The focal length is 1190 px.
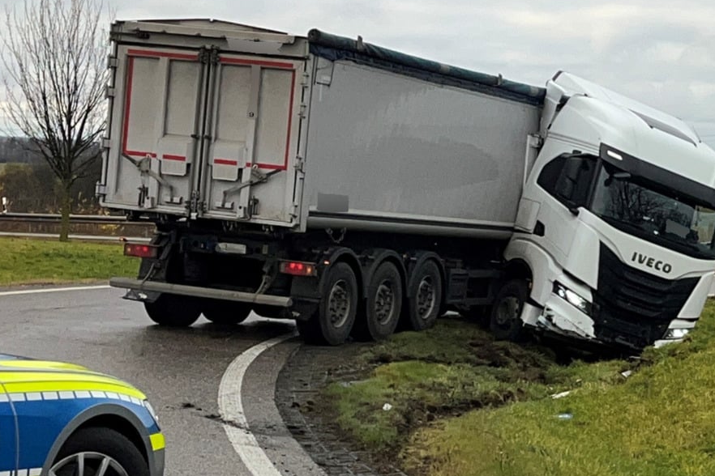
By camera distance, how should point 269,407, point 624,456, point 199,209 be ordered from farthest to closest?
1. point 199,209
2. point 269,407
3. point 624,456

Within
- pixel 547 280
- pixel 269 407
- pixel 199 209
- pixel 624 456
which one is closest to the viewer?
pixel 624 456

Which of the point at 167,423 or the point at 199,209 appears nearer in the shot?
the point at 167,423

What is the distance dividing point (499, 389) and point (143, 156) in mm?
5230

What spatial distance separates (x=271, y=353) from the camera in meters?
13.2

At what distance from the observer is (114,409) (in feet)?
17.6

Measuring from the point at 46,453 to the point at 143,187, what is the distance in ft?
30.0

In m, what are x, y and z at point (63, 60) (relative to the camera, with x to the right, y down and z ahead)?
(-7.76, -4.70, 31.38)

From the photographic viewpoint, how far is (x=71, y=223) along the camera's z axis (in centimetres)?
4340

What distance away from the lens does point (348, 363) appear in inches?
507

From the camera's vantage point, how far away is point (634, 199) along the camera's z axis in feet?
51.6

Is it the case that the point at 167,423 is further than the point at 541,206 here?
No

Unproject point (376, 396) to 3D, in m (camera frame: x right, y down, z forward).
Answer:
(0.17, 1.38, 10.34)

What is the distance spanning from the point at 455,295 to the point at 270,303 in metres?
4.29

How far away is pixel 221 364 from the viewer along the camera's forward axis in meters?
12.0

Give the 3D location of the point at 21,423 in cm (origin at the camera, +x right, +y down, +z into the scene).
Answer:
(-134, 74, 476)

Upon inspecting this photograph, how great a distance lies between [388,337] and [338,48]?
3.86 metres

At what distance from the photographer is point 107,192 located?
13947 mm

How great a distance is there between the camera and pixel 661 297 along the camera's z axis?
1590cm

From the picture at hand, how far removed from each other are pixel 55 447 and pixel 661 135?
12703 mm

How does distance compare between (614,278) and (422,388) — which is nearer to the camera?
(422,388)

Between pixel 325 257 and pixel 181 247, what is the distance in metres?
1.80

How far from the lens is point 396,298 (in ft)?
50.3
